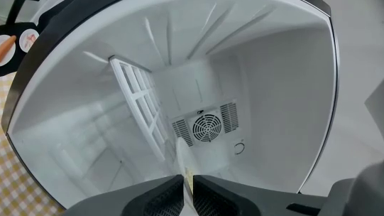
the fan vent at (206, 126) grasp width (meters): 0.082
